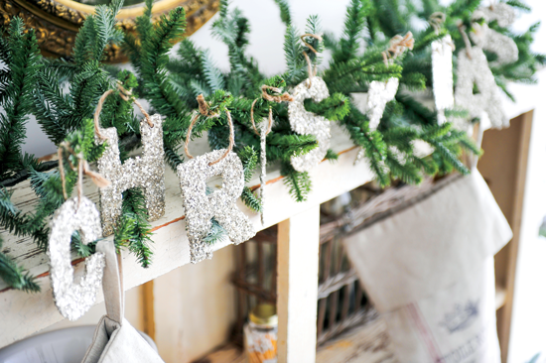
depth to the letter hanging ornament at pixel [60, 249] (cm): 46.3
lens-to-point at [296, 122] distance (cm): 63.6
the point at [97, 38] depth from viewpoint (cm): 58.3
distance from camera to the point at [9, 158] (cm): 55.8
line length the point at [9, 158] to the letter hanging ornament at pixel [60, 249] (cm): 14.7
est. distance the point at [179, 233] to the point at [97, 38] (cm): 21.1
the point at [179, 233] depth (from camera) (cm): 57.5
